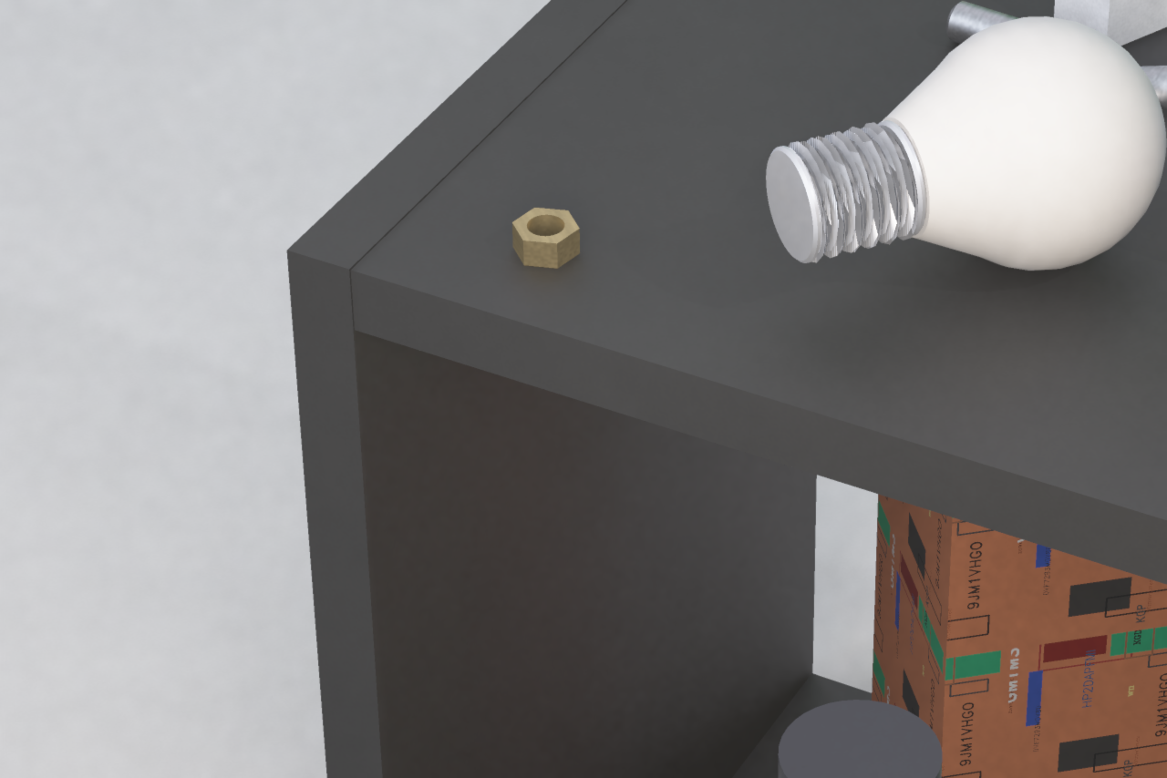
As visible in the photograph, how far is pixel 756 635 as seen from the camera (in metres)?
1.155

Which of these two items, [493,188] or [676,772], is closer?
[493,188]

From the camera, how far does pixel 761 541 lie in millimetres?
1138

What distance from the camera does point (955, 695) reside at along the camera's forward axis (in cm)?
101.5

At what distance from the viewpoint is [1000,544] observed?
0.989 metres

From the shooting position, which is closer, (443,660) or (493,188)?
(493,188)

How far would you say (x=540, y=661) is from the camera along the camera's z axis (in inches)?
40.19

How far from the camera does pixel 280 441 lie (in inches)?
52.44

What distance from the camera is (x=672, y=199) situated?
2.914 ft

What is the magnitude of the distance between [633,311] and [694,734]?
302mm

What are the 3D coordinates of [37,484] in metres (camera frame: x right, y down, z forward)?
(-0.178, 0.031, 1.316)

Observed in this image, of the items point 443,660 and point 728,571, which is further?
point 728,571

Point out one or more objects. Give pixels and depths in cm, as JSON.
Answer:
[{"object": "nut", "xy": [546, 238], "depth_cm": 86.5}]

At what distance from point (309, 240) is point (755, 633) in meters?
0.315

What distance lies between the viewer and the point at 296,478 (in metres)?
1.315

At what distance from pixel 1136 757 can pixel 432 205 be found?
27.0 centimetres

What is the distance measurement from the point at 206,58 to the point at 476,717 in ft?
1.907

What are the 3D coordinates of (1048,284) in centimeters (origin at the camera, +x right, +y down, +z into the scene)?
(9.9, -2.2, 85.9)
